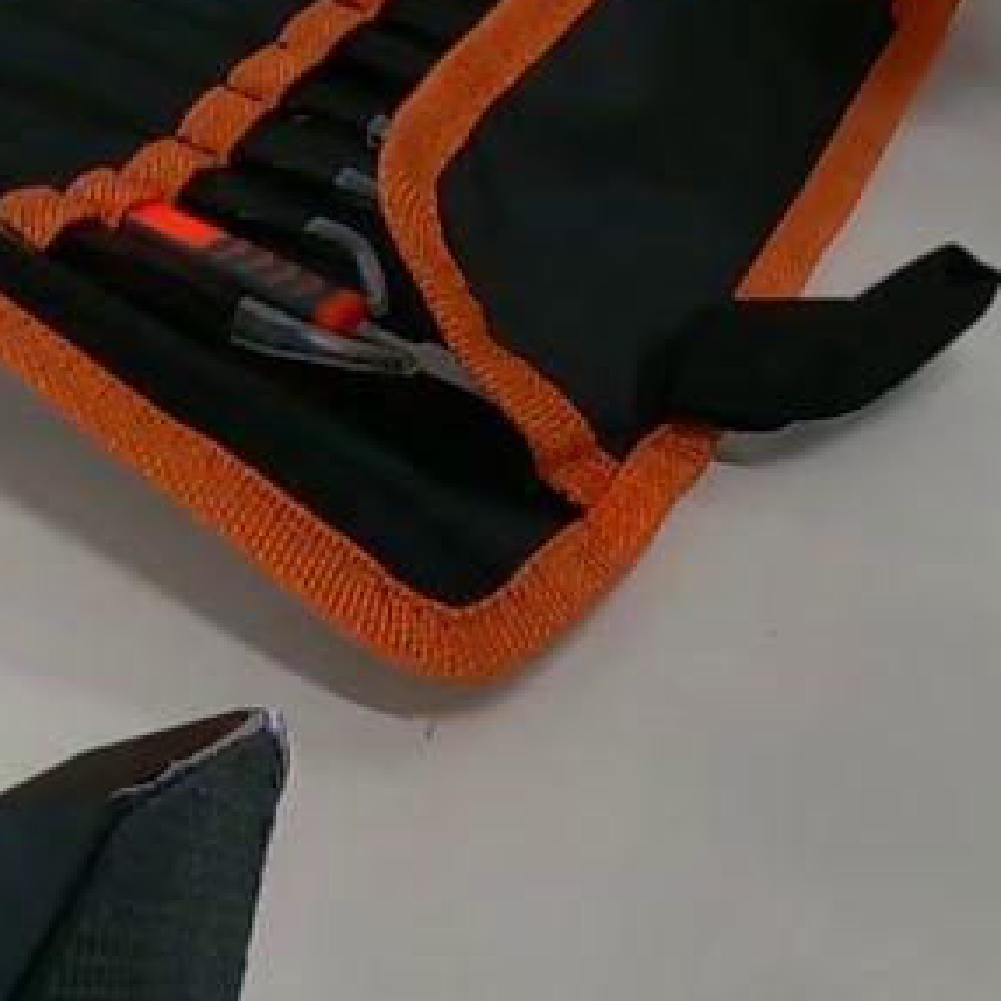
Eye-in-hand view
How wide is the black strap located at <764, 365> where the fingers would close on it?
1.7 centimeters
How far off is the black strap located at <764, 365> from the tool roll located at <393, 145>?
6.7 centimeters
How long do you think the black strap located at <764, 365> is?
5.2 centimeters
